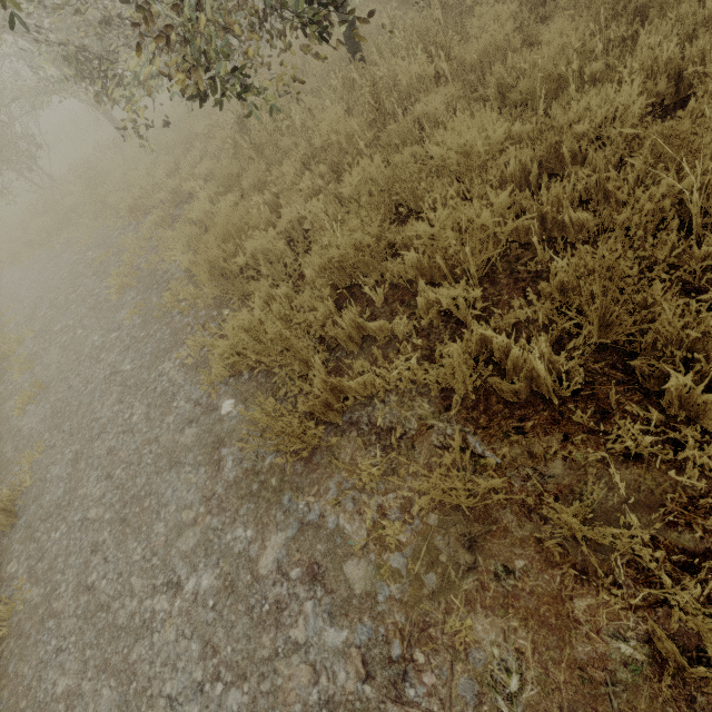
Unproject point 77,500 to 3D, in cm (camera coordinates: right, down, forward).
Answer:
(-272, 140, 347)

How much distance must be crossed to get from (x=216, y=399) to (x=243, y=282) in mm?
1336

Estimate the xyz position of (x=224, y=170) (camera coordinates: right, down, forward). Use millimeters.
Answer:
(-2189, -3075, 5910)

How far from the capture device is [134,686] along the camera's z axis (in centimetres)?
221

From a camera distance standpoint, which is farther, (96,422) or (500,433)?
(96,422)

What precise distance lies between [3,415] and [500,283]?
7.04 meters

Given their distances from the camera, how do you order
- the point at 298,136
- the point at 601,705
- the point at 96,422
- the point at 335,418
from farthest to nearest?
the point at 298,136, the point at 96,422, the point at 335,418, the point at 601,705

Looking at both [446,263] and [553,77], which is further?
[553,77]

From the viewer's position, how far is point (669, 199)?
84.6 inches

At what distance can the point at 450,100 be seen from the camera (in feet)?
13.9

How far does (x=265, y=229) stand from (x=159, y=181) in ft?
19.2

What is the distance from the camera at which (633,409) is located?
6.17ft

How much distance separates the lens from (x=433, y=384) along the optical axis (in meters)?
2.39

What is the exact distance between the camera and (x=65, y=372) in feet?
17.3

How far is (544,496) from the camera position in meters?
1.86

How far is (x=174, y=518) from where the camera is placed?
2824mm

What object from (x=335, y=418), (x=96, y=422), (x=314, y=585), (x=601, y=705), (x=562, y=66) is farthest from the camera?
(x=96, y=422)

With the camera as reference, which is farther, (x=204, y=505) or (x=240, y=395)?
(x=240, y=395)

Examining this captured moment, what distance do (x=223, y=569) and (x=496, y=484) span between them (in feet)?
6.35

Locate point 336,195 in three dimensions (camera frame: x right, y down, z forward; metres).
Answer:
(-0.25, -2.09, 4.62)

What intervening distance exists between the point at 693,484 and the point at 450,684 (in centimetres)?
144

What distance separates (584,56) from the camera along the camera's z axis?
138 inches

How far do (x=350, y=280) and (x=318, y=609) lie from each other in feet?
8.87
